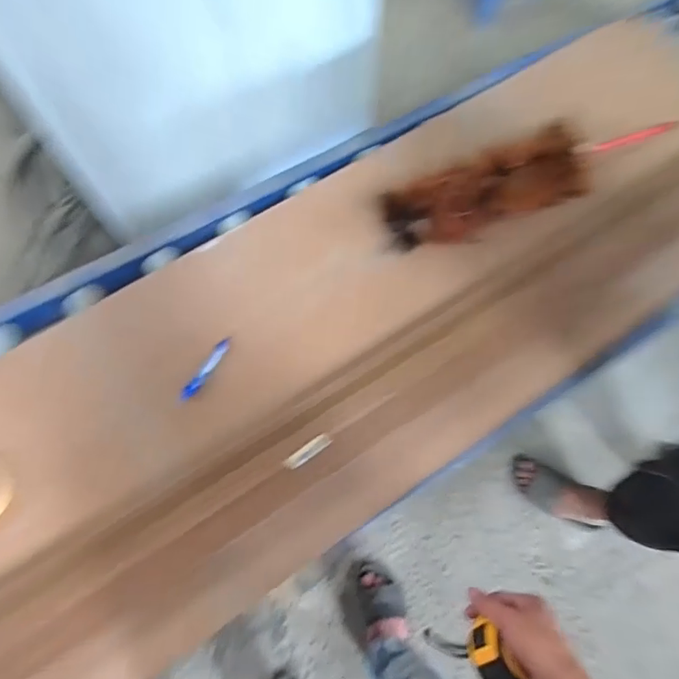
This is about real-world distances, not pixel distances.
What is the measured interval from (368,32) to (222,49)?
40.6 centimetres

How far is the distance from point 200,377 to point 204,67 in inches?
30.50

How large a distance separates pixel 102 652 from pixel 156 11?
3.848 ft

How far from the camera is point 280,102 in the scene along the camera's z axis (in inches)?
51.52

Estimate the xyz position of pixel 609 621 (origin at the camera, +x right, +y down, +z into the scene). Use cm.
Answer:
(68.5, 71.7, 122.2)

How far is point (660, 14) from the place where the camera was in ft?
4.207

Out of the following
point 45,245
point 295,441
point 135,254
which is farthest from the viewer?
point 45,245

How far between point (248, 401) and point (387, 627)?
0.701 m

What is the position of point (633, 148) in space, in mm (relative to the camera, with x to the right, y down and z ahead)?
(629, -408, 1030)

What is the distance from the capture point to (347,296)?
908 mm

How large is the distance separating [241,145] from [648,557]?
1.542m

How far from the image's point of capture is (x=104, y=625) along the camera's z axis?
0.712m

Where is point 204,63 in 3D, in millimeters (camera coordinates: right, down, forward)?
(-319, -650, 1132)

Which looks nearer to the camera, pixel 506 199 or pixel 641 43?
pixel 506 199

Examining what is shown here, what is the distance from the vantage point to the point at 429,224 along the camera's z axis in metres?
0.919

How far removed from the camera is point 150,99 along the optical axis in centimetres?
112.3

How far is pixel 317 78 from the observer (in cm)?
131.0

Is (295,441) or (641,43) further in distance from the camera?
(641,43)

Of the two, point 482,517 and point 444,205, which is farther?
point 482,517

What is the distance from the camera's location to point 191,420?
0.789m

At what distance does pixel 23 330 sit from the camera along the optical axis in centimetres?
90.5

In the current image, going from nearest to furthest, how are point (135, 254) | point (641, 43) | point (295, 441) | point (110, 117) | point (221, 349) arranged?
point (295, 441), point (221, 349), point (135, 254), point (110, 117), point (641, 43)

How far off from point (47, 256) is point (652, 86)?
5.408ft
